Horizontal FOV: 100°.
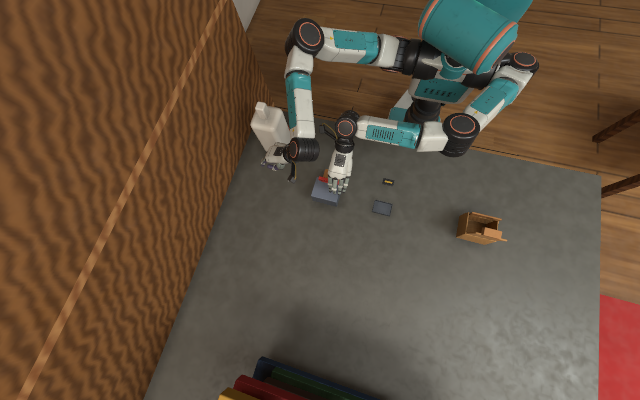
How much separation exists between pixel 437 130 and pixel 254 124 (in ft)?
1.955

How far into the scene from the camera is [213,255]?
1.042m

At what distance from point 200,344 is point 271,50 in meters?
2.185

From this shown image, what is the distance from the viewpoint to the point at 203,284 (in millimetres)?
1013

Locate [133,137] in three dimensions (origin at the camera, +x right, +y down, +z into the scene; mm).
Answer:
(-442, -148, 634)

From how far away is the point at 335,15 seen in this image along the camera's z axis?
228.9 centimetres

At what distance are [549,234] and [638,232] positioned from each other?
124.6cm

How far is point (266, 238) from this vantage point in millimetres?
1043

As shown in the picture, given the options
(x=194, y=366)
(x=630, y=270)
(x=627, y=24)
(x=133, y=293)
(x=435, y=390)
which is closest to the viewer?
(x=133, y=293)

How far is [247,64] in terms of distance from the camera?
1.030 metres

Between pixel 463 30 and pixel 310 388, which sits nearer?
pixel 463 30

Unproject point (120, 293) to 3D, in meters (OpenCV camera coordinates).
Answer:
(-0.530, 0.248, 0.711)

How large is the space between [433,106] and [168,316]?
4.440 feet

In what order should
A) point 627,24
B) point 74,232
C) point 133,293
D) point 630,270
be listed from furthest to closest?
point 627,24, point 630,270, point 133,293, point 74,232

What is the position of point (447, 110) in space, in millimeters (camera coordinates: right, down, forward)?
(920, -646, 1933)

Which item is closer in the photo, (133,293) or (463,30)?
(463,30)

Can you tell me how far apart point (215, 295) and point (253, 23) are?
2.340m

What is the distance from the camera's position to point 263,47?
2258mm

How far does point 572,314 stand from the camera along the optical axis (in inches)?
34.54

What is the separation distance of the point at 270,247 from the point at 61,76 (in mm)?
737

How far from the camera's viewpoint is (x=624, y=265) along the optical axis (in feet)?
5.068

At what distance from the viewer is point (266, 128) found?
936 mm

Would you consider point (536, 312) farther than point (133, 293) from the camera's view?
Yes
